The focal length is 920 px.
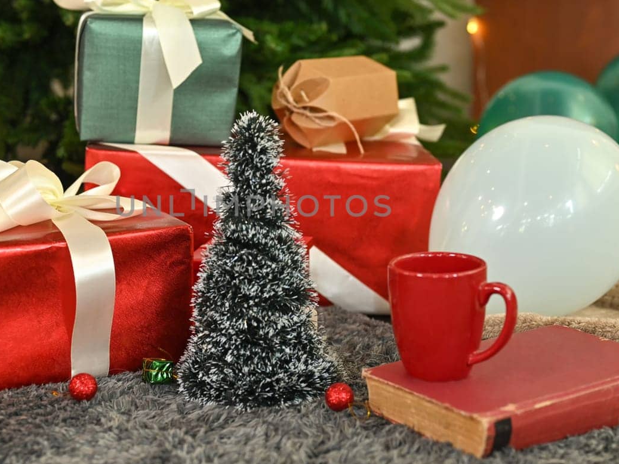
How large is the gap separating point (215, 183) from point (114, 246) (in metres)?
0.28

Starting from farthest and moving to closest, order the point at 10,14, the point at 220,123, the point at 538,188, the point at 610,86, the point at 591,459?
the point at 610,86 > the point at 10,14 > the point at 220,123 > the point at 538,188 > the point at 591,459

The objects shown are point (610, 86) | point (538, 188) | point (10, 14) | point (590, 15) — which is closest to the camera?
point (538, 188)

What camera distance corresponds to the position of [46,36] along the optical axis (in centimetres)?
162

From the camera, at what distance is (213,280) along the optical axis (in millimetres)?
919

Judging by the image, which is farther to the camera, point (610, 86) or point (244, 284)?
point (610, 86)

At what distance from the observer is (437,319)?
83 centimetres

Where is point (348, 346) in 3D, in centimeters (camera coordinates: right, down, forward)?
(5, 14, 110)

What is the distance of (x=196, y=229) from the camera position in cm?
123

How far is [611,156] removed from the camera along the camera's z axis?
108 cm

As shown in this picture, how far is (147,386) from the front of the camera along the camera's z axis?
965 millimetres

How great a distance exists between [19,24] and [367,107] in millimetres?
684

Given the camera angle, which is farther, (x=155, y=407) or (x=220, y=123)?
(x=220, y=123)

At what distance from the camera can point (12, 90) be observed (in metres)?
1.62

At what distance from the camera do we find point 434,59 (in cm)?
288

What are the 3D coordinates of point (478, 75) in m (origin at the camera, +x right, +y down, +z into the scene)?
(0.54, -0.50, 2.97)

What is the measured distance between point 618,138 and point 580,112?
27cm

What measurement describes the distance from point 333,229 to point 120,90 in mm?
337

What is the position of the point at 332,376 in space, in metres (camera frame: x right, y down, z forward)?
(0.02, 0.15, 0.96)

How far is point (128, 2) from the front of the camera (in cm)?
121

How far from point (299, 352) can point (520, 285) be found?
11.8 inches

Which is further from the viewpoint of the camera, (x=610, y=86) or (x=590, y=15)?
(x=590, y=15)
